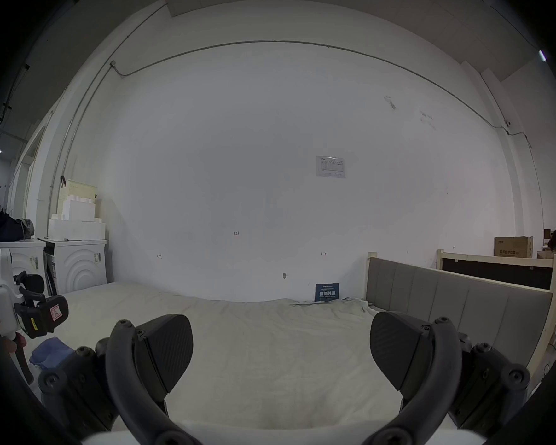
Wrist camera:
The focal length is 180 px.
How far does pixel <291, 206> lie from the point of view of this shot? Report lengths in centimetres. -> Depth: 123 centimeters.
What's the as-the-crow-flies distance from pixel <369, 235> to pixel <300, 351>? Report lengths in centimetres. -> Somewhere around 98 centimeters.
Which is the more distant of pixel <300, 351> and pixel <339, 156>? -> Pixel <339, 156> is farther.
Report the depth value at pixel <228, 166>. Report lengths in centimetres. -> About 125 centimeters.
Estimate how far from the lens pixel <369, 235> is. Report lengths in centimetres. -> It's about 122 centimeters away.
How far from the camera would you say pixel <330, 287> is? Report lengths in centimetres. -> I'd estimate 118 centimeters.
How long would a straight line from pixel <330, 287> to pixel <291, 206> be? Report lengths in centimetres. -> I get 64 centimeters.
